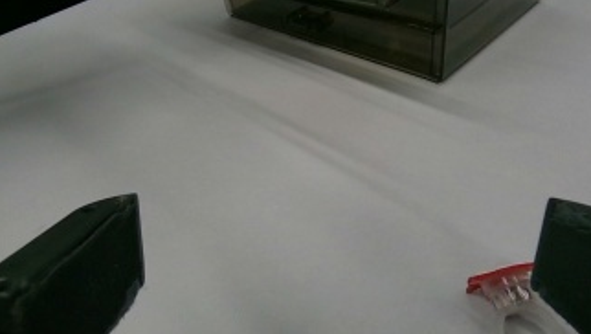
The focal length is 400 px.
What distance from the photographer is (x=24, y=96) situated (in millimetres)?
357

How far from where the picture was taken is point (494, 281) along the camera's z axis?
5.49 inches

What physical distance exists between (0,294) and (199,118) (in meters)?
0.232

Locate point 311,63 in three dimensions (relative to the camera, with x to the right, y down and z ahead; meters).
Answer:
(0.012, -0.077, 0.297)

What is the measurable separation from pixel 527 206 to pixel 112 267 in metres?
0.167

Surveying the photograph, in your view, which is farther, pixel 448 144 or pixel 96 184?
pixel 96 184

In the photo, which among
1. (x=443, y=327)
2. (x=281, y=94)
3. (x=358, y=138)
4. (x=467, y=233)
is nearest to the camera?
(x=443, y=327)

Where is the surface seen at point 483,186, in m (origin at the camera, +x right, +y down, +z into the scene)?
(0.087, 0.009, 0.184)

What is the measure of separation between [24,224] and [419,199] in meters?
0.221

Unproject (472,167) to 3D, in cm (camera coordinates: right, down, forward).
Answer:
(8.6, 0.0, 19.3)

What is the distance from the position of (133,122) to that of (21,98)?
5.79 inches

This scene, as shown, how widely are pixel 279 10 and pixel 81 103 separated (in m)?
0.179

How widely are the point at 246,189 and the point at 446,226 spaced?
0.102 m

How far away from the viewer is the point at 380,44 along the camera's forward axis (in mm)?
267

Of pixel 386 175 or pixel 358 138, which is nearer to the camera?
pixel 386 175

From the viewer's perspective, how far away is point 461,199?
7.15 inches

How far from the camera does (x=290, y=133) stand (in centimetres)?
24.2

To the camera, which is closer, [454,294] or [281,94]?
[454,294]

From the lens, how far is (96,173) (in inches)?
9.95

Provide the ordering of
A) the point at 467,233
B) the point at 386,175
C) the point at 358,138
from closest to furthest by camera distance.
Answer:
the point at 467,233, the point at 386,175, the point at 358,138

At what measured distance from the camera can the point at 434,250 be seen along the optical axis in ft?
0.544

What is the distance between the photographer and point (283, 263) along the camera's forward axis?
0.579ft

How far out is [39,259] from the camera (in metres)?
0.058
